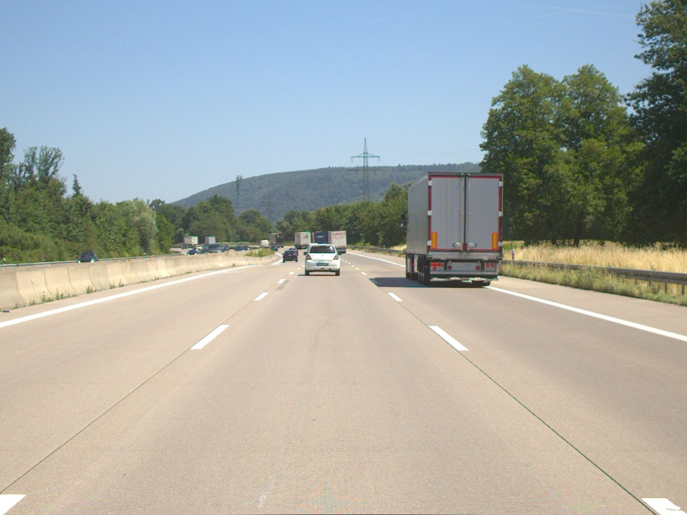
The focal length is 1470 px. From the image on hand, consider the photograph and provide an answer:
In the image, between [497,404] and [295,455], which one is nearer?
[295,455]

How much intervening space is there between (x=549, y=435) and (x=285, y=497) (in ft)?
11.4

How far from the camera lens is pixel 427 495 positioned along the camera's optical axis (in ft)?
29.0

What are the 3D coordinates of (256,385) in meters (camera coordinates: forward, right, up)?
(15.54, -0.92, -1.34)

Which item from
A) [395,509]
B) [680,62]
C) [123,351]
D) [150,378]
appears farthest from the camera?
[680,62]

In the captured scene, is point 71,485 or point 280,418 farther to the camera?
point 280,418

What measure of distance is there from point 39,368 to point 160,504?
9061 mm

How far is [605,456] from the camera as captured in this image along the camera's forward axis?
10.5m

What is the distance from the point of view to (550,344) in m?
21.8

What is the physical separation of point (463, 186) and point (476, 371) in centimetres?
3265

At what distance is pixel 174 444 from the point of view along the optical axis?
11.1 metres

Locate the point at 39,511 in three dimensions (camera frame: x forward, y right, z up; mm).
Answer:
(8267, -1706, -1418)

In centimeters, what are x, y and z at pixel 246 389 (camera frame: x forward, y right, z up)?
(1508, -100, -134)

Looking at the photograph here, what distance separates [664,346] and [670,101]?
154ft

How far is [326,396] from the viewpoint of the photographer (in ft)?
47.5

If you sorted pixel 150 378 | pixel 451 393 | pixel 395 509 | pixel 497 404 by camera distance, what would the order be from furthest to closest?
1. pixel 150 378
2. pixel 451 393
3. pixel 497 404
4. pixel 395 509

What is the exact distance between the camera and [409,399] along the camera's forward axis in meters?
14.2

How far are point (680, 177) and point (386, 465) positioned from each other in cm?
5560

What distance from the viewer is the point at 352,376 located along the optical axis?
16.5m

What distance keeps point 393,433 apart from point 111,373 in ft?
19.5

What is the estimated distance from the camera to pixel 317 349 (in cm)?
2048

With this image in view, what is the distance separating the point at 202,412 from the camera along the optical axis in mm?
12957

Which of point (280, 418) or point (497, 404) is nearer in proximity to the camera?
point (280, 418)
